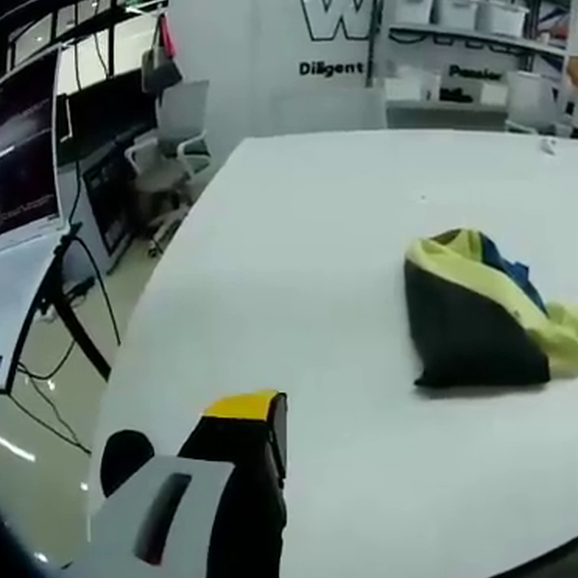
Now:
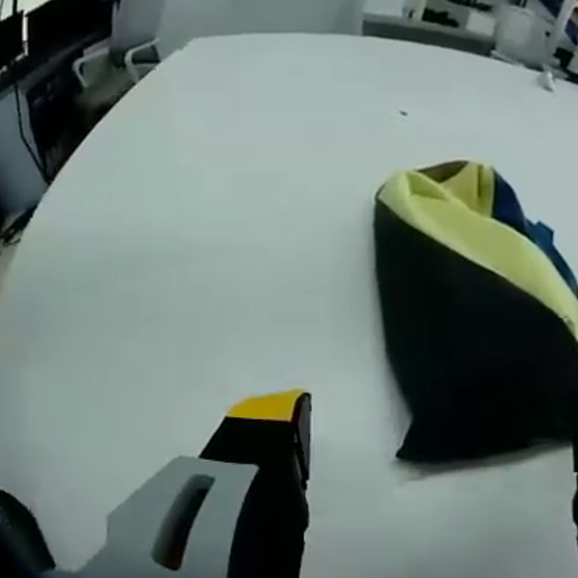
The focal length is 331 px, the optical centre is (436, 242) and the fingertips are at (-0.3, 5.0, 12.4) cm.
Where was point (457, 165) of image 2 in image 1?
[455, 232]
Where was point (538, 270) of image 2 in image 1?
[510, 293]
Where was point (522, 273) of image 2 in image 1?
[500, 296]
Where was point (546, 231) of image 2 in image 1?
[521, 268]
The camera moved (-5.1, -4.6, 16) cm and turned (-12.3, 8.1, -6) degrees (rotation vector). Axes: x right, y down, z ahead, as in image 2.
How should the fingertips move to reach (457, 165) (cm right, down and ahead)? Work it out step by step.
Same point in image 1: (455, 232)
Lens distortion: small
Corrected for the turn = (455, 232) rotated by (12.3, -8.1, 6) degrees = (413, 159)
Shift in x = 413 - 457 = -44 px
Pixels from centre = 413 - 436 = -23 px
Depth = (focal length * move right - pixels from centre * move ahead) / shift = (331 * (-5.1) - (-23) * 16) / (-44) = (-1688.1 - (-368)) / (-44) = -1320.1 / (-44) = 30.0 cm
Right of the camera: about 2.0 cm
Down from the camera: about -7.1 cm
Offset = (right, down, depth) - fingertips = (2.0, -7.1, 30.0) - (-0.3, 5.0, 12.4) = (2.3, -12.1, 17.6) cm
Between the fingers? no
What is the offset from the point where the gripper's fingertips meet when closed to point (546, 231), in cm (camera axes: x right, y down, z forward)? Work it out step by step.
Same point in image 1: (521, 268)
Lens distortion: small
Corrected for the turn = (521, 268) rotated by (12.3, -8.1, 6) degrees = (473, 203)
Shift in x = 473 - 546 = -73 px
Pixels from centre = 473 - 436 = 37 px
Depth = (focal length * move right - pixels from centre * move ahead) / shift = (331 * (-5.1) - 37 * 16) / (-73) = (-1688.1 - 592) / (-73) = -2280.1 / (-73) = 31.2 cm
Right of the camera: about 10.8 cm
Down from the camera: about -1.1 cm
Offset = (right, down, depth) - fingertips = (10.8, -1.1, 31.2) - (-0.3, 5.0, 12.4) = (11.1, -6.1, 18.8) cm
Between the fingers? no
